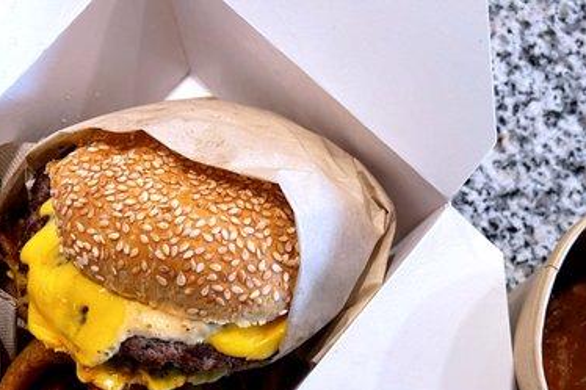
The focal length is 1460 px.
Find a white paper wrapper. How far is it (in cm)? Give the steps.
Location: (285, 162)
Endpoints: (94, 118), (386, 259)
Span in the image = √((386 - 94)² + (259 - 118)²) = 324 px
Actual span ≈ 12.9 cm
Depth = focal length · actual span / span in the image = 1460 · 12.9 / 324 = 58.1 cm
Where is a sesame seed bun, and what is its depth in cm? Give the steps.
Location: (176, 231)
Endpoints: (47, 171), (292, 281)
Span in the image = √((292 - 47)² + (281 - 171)²) = 269 px
Actual span ≈ 10.4 cm
Depth = focal length · actual span / span in the image = 1460 · 10.4 / 269 = 56.4 cm
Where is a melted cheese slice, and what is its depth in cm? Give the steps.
Location: (118, 320)
Endpoints: (30, 292), (265, 357)
Span in the image = √((265 - 30)² + (357 - 292)²) = 244 px
Actual span ≈ 9.7 cm
Depth = focal length · actual span / span in the image = 1460 · 9.7 / 244 = 58.0 cm
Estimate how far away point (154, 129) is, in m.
0.572
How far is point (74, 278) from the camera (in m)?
0.580
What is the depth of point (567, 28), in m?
0.676
